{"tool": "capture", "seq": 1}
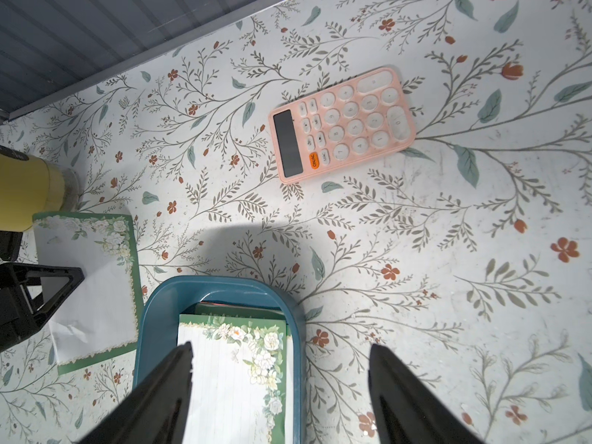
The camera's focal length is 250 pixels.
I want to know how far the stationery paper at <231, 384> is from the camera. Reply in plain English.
The estimated depth of the stationery paper at <231, 384> from the camera is 0.254 meters.

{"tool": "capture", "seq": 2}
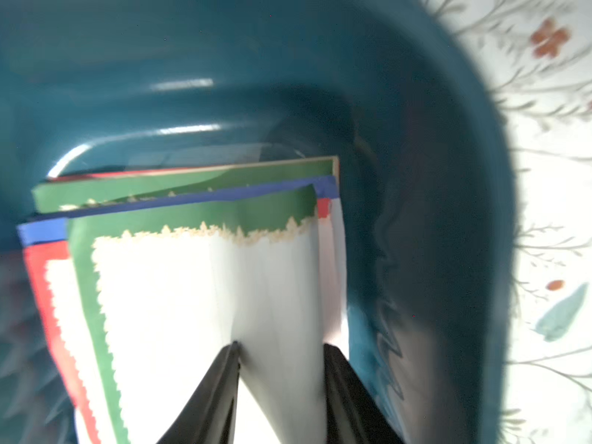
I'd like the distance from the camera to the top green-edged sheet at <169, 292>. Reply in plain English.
Seen from the camera, the top green-edged sheet at <169, 292> lies at a depth of 0.100 meters.

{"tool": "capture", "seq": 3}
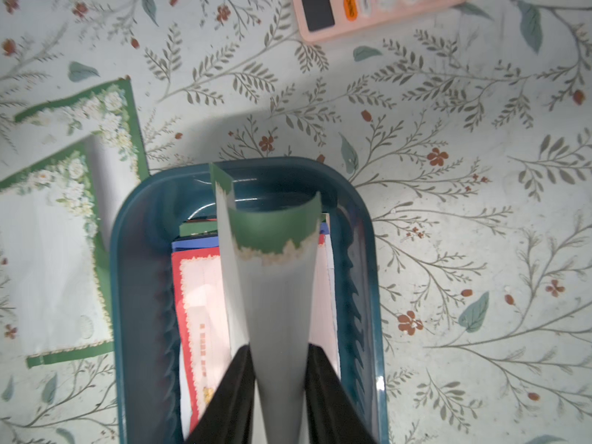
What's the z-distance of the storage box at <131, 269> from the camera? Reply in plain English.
Looking through the camera, the storage box at <131, 269> is about 0.165 meters away.

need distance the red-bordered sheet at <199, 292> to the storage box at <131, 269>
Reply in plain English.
The Euclidean distance from the red-bordered sheet at <199, 292> to the storage box at <131, 269> measures 0.054 meters.

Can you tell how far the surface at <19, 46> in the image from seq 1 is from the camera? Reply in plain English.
The camera sees the surface at <19, 46> in the image from seq 1 at a depth of 0.391 meters.

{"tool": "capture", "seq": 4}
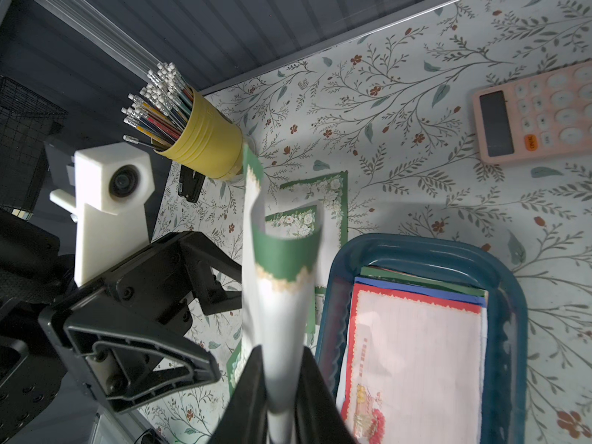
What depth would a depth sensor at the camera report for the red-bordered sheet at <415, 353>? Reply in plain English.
The distance from the camera to the red-bordered sheet at <415, 353> is 0.274 meters.

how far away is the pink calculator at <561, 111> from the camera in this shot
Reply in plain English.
Measured from the camera, the pink calculator at <561, 111> is 0.260 meters away.

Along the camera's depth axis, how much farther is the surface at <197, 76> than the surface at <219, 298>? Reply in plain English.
Measured from the camera, the surface at <197, 76> sits behind the surface at <219, 298> by 0.451 meters.

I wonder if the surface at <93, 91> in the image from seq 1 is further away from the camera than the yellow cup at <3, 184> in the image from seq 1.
Yes

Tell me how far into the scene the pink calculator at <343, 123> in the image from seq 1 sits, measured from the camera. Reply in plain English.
The image puts the pink calculator at <343, 123> in the image from seq 1 at a depth of 0.263 meters.

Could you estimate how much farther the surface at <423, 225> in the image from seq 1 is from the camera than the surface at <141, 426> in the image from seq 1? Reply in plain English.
The surface at <423, 225> in the image from seq 1 sits deeper in the scene than the surface at <141, 426> in the image from seq 1, by 0.182 meters.

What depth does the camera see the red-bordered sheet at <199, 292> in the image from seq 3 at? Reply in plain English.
Measured from the camera, the red-bordered sheet at <199, 292> in the image from seq 3 is 0.199 meters away.

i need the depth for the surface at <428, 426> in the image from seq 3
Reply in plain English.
From where the picture was taken, the surface at <428, 426> in the image from seq 3 is about 0.211 meters away.

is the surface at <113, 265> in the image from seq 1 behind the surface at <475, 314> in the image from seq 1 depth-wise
Yes

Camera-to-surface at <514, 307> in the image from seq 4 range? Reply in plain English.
The surface at <514, 307> in the image from seq 4 has a depth from the camera of 0.208 meters.

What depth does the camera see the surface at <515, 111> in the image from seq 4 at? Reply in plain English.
Relative to the camera, the surface at <515, 111> in the image from seq 4 sits at a depth of 0.278 meters.

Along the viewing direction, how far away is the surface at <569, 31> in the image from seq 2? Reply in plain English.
Seen from the camera, the surface at <569, 31> in the image from seq 2 lies at a depth of 0.106 meters.

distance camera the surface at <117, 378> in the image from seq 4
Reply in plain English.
Measured from the camera, the surface at <117, 378> in the image from seq 4 is 0.140 meters away.

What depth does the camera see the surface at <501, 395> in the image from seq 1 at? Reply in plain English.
Relative to the camera, the surface at <501, 395> in the image from seq 1 sits at a depth of 0.207 meters.

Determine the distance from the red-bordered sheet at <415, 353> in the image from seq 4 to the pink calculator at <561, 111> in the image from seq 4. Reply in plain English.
Taking depth into account, the red-bordered sheet at <415, 353> in the image from seq 4 and the pink calculator at <561, 111> in the image from seq 4 are 0.270 meters apart.

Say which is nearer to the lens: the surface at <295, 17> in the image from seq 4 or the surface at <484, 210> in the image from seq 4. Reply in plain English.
From the camera's viewpoint, the closer of the surface at <295, 17> in the image from seq 4 and the surface at <484, 210> in the image from seq 4 is the surface at <484, 210> in the image from seq 4.

